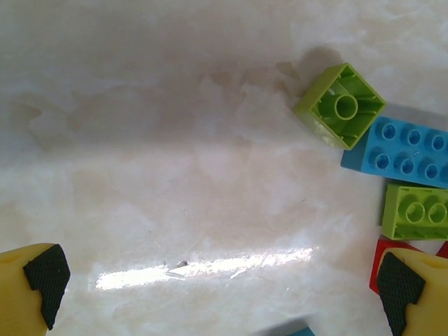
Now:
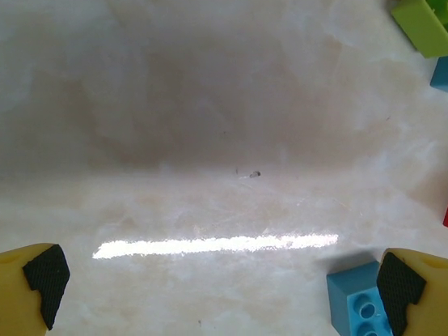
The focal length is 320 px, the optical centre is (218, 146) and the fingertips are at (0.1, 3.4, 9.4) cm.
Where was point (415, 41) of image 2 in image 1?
[317, 134]
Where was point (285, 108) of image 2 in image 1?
[203, 203]
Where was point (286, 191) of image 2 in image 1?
[214, 275]
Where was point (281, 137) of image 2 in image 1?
[203, 228]
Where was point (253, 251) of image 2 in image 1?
[189, 331]
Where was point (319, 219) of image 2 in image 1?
[247, 296]
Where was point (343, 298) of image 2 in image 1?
out of view
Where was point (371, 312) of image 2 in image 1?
out of view
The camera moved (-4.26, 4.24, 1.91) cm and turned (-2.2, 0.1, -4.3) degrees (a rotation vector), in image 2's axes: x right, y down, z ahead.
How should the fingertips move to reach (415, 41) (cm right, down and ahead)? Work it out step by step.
In image 1: (317, 134)
Lens distortion: small
With the camera's turn undone = (317, 134) rotated by (2.2, -0.1, 4.3) degrees = (318, 129)
Parallax in x = 318 − 415 = -97 px
Pixels from centre = 318 − 218 = 100 px
Depth = (focal length × move right − pixels from centre × move ahead) ÷ parallax = (320 × (-4.26) − 100 × 1.91) ÷ (-97) = (-1363.2 − 191) ÷ (-97) = -1554.2 ÷ (-97) = 16.0 cm
Right of the camera ≈ 10.0 cm
Down from the camera ≈ -5.3 cm
Offset = (right, down, depth) − fingertips = (10.0, -5.3, 16.0) − (0.1, 3.4, 9.4) = (9.9, -8.7, 6.6) cm
Would the fingertips close on that exact spot? no
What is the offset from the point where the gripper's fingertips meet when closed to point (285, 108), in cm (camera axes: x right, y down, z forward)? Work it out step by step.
In image 1: (203, 203)
Lens distortion: small
With the camera's turn undone = (203, 203) rotated by (2.2, -0.1, 4.3) degrees = (199, 189)
Parallax in x = 199 − 285 = -86 px
Pixels from centre = 199 − 218 = -19 px
Depth = (focal length × move right − pixels from centre × move ahead) ÷ parallax = (320 × (-4.26) − (-19) × 1.91) ÷ (-86) = (-1363.2 − (-36.29)) ÷ (-86) = -1326.91 ÷ (-86) = 15.4 cm
Right of the camera = (x − centre x) × depth ÷ focal length = (285 − 218) × 15.4 ÷ 320 = 3.2 cm
Down from the camera = (y − centre y) × depth ÷ focal length = (108 − 146) × 15.4 ÷ 320 = -1.8 cm
Offset = (right, down, depth) − fingertips = (3.2, -1.8, 15.4) − (0.1, 3.4, 9.4) = (3.1, -5.2, 6.0) cm
Would the fingertips close on that exact spot? no
